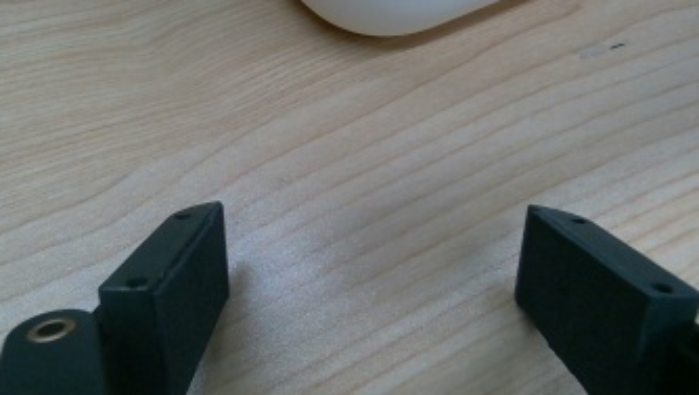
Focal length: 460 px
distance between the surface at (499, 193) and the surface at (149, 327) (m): 0.09
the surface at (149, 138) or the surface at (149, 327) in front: surface at (149, 327)
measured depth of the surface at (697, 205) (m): 0.12
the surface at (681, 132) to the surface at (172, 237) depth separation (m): 0.06
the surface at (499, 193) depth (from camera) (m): 0.12
